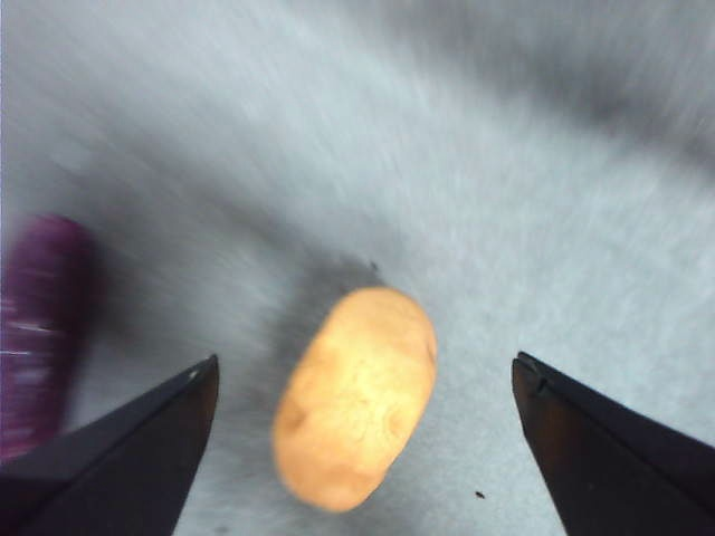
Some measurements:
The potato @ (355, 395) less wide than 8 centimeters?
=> Yes.
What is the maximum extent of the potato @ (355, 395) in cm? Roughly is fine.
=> Roughly 9 centimeters.
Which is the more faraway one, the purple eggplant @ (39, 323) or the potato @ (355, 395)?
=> The purple eggplant.
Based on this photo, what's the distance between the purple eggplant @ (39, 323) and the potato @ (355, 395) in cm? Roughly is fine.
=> Roughly 15 centimeters.
